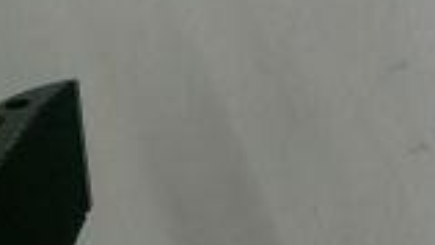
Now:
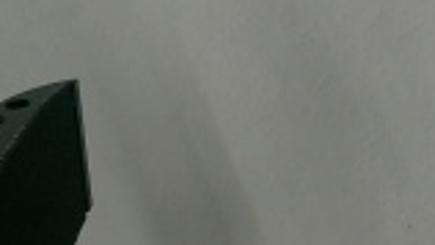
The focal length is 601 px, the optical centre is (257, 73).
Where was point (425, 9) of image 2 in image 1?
[330, 23]
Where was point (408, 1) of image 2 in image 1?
[316, 16]
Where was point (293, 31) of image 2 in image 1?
[215, 42]
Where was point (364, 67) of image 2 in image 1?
[277, 73]
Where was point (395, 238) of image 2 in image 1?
[302, 219]
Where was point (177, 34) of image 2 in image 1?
[114, 44]
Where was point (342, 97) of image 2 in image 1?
[257, 99]
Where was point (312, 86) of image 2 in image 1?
[231, 89]
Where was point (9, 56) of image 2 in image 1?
out of view
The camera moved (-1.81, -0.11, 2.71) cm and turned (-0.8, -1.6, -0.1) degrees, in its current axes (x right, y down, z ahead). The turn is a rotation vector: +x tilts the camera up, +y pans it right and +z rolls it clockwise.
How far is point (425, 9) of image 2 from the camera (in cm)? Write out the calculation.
In image 1: (330, 23)
Lens distortion: small
Without the rotation = (330, 23) rotated by (0.8, 1.6, 0.1) degrees = (347, 14)
Parallax in x = 347 − 425 = -78 px
Pixels from centre = 347 − 257 = 90 px
Depth = (focal length × move right − pixels from centre × move ahead) ÷ parallax = (601 × (-1.81) − 90 × 2.71) ÷ (-78) = (-1087.81 − 243.9) ÷ (-78) = -1331.71 ÷ (-78) = 17.1 cm
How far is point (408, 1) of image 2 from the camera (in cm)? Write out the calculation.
In image 1: (316, 16)
Lens distortion: small
Without the rotation = (316, 16) rotated by (0.8, 1.6, 0.1) degrees = (333, 7)
Parallax in x = 333 − 408 = -75 px
Pixels from centre = 333 − 257 = 76 px
Depth = (focal length × move right − pixels from centre × move ahead) ÷ parallax = (601 × (-1.81) − 76 × 2.71) ÷ (-75) = (-1087.81 − 205.96) ÷ (-75) = -1293.77 ÷ (-75) = 17.3 cm
